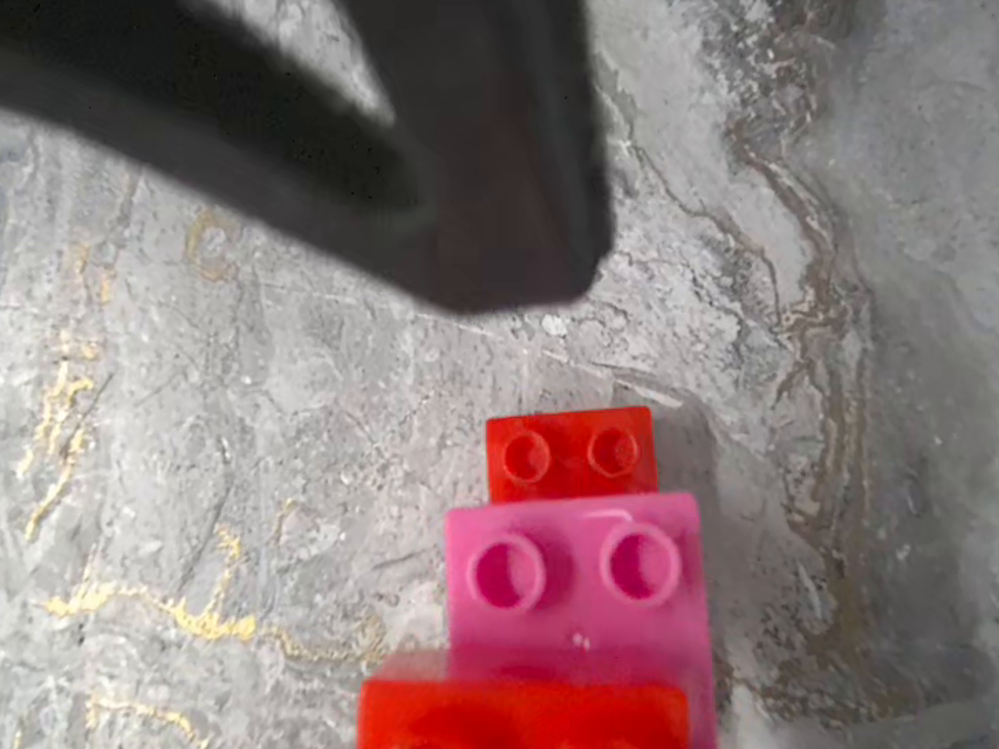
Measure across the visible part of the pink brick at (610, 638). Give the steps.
Actual span ≈ 3.0 cm
Edges: (450, 648), (709, 632)
Apparent span = sqrt((709 - 450)^2 + (648 - 632)^2) = 259 px
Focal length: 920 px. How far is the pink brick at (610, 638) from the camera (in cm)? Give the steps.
Depth = focal length * actual span / apparent span = 920 * 3.0 / 259 = 10.7 cm
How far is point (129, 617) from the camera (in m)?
0.191
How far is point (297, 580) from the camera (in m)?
0.190
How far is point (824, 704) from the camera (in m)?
0.181
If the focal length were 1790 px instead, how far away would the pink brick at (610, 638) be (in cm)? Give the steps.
Depth = focal length * actual span / apparent span = 1790 * 3.0 / 259 = 20.7 cm
